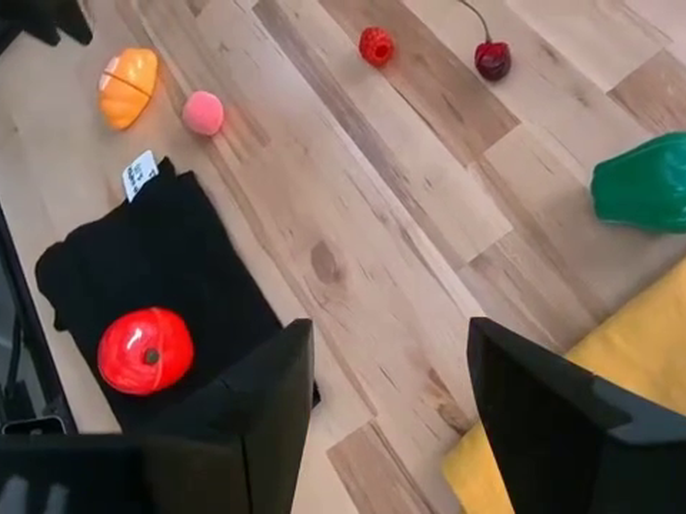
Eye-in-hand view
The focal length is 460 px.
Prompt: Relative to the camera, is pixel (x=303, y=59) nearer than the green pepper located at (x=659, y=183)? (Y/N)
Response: N.

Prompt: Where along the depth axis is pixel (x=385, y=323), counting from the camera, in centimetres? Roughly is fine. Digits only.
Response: 29

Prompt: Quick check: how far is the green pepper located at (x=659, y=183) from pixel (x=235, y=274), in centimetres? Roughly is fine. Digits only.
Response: 26

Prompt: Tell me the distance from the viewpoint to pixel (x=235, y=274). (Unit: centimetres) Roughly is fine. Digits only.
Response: 34

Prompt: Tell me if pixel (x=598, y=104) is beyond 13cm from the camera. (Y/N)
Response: Y.

